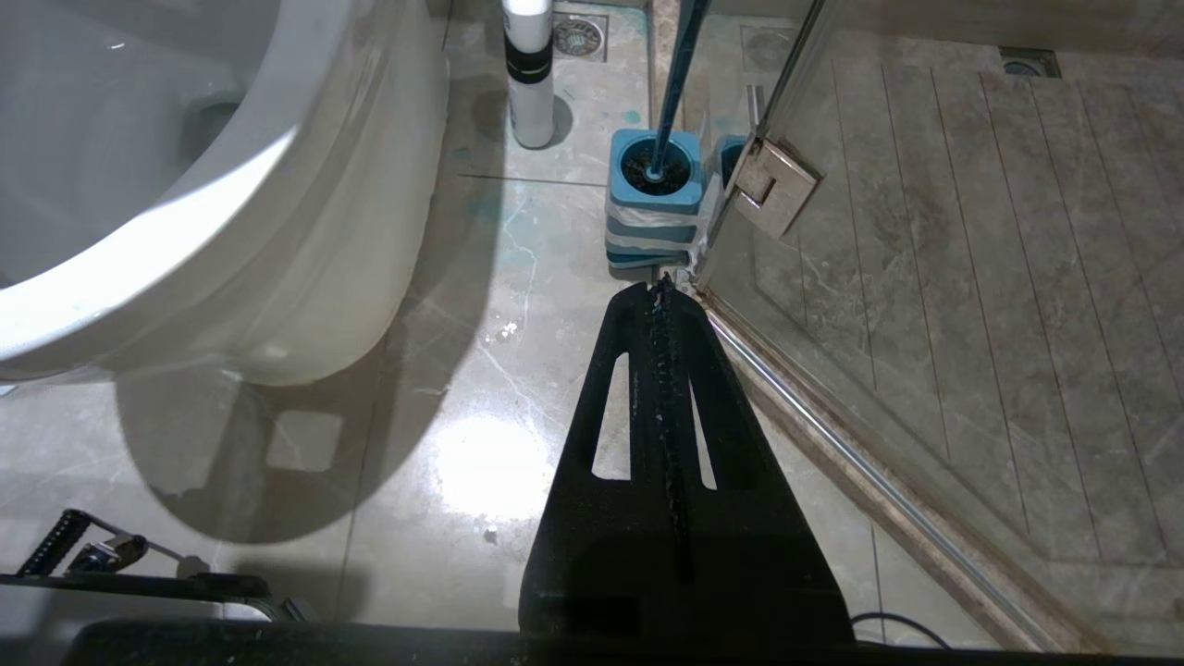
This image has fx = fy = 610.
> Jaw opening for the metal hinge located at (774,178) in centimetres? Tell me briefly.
The metal hinge located at (774,178): about 6.5 cm.
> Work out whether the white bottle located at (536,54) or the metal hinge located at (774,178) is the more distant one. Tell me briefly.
The white bottle is the more distant one.
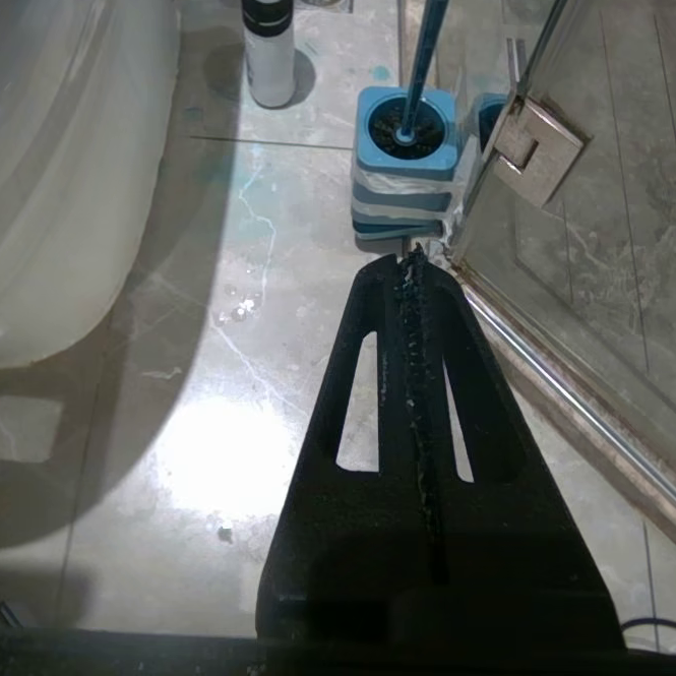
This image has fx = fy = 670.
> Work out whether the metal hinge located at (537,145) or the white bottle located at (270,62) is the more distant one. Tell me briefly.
The white bottle is the more distant one.
